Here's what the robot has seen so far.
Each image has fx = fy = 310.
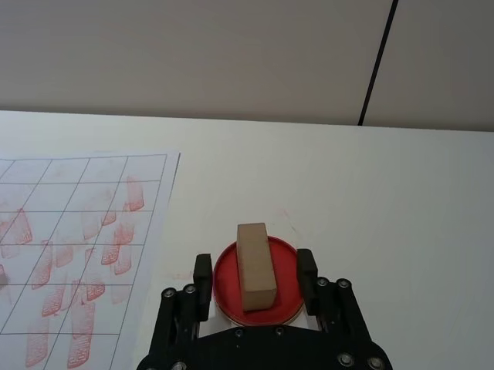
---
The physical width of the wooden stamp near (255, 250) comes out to 2 cm.
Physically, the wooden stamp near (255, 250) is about 5 cm in length.
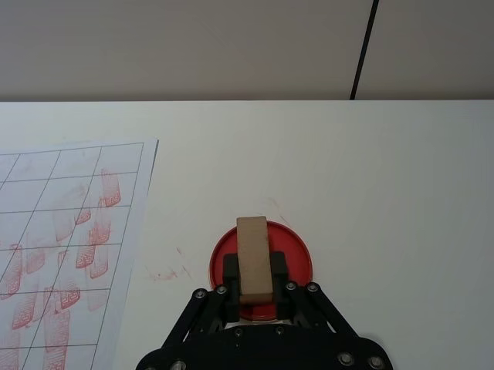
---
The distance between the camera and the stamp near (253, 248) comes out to 17 cm.
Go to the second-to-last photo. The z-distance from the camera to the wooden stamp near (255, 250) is 18 cm.
